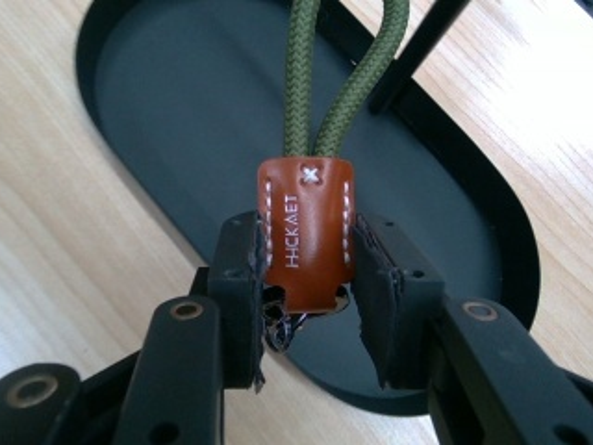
- Compare the surface at (x=176, y=204) with the surface at (x=197, y=308): which one is closer to the camera?
- The surface at (x=197, y=308).
- Looking at this photo, what's the depth of the surface at (x=151, y=158)?
- 9.2 inches.
- For the surface at (x=319, y=292) and the surface at (x=458, y=102), which is farther from the camera?
- The surface at (x=458, y=102).
- In this picture, how far from the camera is the surface at (x=247, y=151)?
- 9.5 inches.
- distance from camera to the surface at (x=195, y=91)?
- 9.6 inches.
- I want to know how far the surface at (x=247, y=151) is from the surface at (x=176, y=204).
- 2.1 inches.
